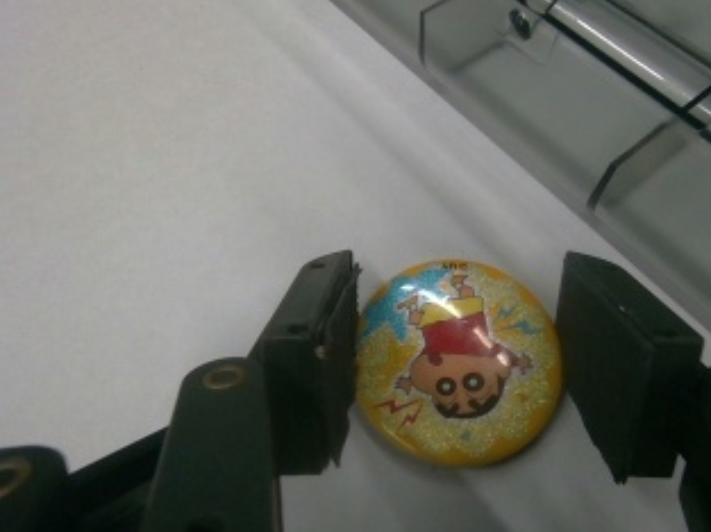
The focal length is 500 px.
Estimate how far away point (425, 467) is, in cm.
9.2
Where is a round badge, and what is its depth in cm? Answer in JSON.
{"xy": [457, 353], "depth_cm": 8.6}
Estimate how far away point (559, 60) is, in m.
0.15
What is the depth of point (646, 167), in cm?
12.9
